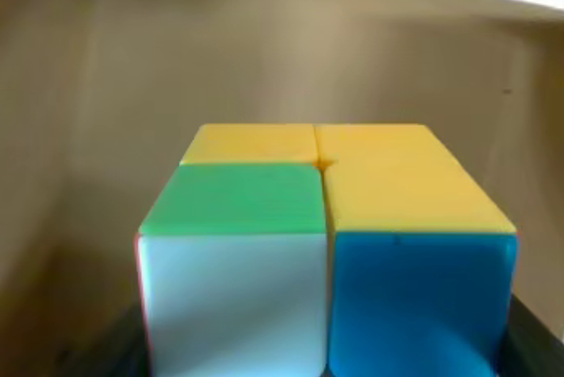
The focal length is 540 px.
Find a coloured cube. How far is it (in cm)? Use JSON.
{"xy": [234, 229], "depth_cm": 6.8}
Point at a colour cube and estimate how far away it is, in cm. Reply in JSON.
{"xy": [300, 208], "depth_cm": 7.4}
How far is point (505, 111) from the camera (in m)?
0.223
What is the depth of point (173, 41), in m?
0.230
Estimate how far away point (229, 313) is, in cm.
7.0
